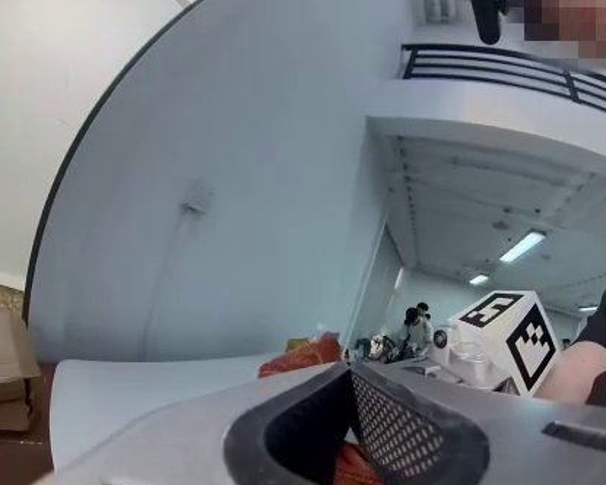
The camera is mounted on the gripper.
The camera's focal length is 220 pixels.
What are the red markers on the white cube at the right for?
The markers on the white cube are black, not red, and the photo doesn't show what they're for.

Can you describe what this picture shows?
A wide-angle view of a room with a large pale wall, a grey and black gripper in the foreground, a white cube with black square markers on the right, and people in the background below a balcony with a dark railing.

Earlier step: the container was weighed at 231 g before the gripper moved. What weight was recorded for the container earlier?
231 g

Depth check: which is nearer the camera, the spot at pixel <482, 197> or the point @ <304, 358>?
The point @ <304, 358>

